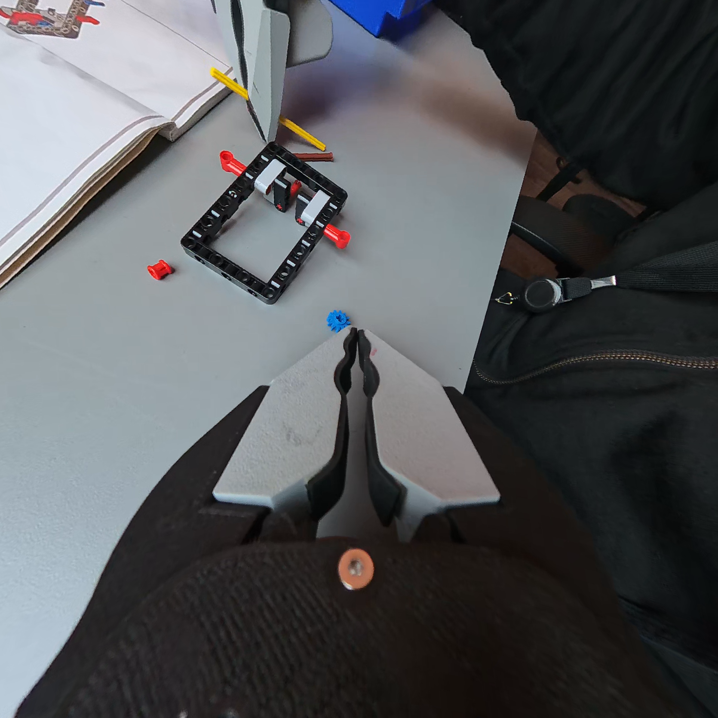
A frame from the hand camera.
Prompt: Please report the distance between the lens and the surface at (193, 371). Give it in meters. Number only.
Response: 0.144

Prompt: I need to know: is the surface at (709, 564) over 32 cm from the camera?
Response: no

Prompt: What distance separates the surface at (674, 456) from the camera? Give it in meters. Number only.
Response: 0.154

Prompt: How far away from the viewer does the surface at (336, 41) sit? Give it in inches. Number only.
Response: 12.3

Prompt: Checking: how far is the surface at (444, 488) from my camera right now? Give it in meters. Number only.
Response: 0.067

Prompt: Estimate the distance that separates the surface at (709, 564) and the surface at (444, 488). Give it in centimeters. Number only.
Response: 16.4

